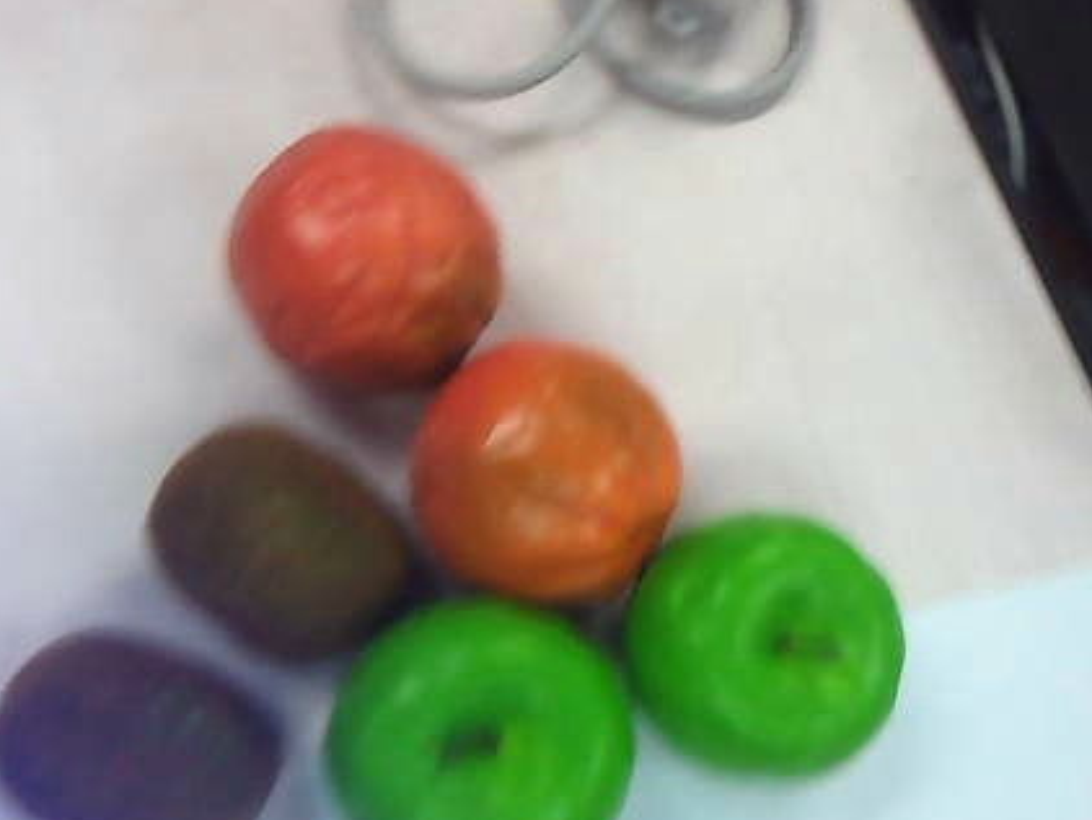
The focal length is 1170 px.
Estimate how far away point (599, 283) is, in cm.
39.2
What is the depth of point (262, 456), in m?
0.312
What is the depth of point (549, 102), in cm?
40.1
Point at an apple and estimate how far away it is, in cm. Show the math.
Pixel: (764, 642)
Endpoints: (624, 644), (901, 644)
Size in the image = 901 - 624 = 277 px
Real size ~ 7.6 cm
Depth = focal length * real size / size in the image = 1170 * 7.6 / 277 = 32.1 cm
